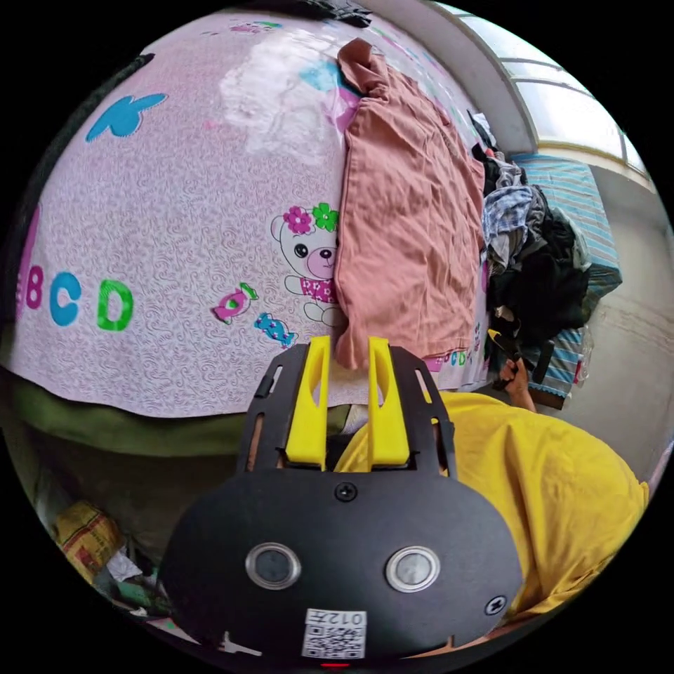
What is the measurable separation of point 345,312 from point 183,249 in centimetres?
20.3

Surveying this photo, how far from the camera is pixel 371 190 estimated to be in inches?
10.04

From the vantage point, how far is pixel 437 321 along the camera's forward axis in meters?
0.436

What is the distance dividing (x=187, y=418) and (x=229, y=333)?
10.7 cm

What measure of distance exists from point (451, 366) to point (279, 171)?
0.640m

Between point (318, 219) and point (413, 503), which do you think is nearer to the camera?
point (413, 503)

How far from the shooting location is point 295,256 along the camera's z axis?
221 millimetres

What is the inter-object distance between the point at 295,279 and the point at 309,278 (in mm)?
19

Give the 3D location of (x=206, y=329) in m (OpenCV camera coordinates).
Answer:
(-0.132, -0.013, 0.170)

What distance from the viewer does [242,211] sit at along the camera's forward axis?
0.548 ft

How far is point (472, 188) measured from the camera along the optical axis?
18.20 inches

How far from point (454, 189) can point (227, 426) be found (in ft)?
2.474

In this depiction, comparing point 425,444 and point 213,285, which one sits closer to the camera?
point 425,444

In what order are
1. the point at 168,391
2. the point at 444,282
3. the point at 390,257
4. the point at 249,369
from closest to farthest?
the point at 168,391, the point at 249,369, the point at 390,257, the point at 444,282

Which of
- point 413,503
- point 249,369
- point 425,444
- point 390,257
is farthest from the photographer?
point 390,257

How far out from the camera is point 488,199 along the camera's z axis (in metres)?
0.618

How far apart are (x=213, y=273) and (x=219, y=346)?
0.074 meters

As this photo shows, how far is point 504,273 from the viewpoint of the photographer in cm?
74.2

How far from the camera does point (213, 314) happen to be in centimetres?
17.3

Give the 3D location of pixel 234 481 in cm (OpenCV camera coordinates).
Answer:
(-3.3, 4.3, 4.7)

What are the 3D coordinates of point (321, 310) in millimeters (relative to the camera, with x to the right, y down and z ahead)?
(-24, -42, 257)

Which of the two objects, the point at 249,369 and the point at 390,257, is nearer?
the point at 249,369

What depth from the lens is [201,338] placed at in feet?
0.550
